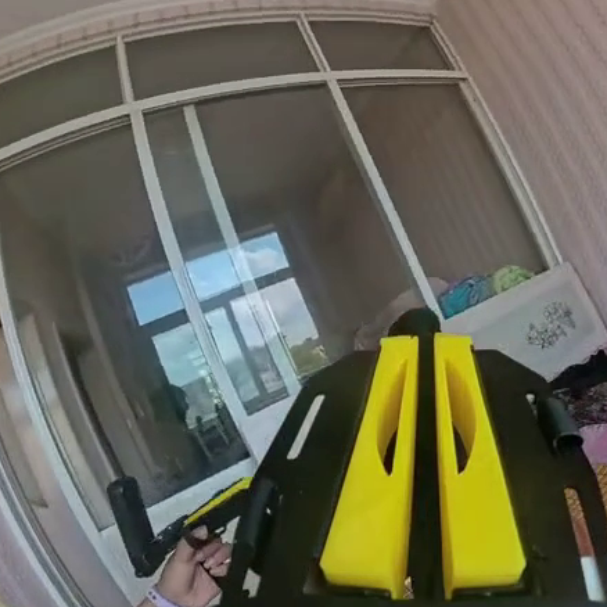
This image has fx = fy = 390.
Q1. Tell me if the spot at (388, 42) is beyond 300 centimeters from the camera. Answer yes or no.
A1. no

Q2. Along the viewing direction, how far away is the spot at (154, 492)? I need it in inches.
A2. 61.6 inches or so.

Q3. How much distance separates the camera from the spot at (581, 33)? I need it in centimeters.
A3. 143.1 centimeters from the camera.

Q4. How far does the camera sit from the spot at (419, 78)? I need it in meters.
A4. Looks like 2.258 meters.

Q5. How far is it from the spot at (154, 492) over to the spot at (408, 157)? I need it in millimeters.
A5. I get 2229 millimeters.

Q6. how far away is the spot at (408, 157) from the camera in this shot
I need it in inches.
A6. Estimated at 88.2 inches.

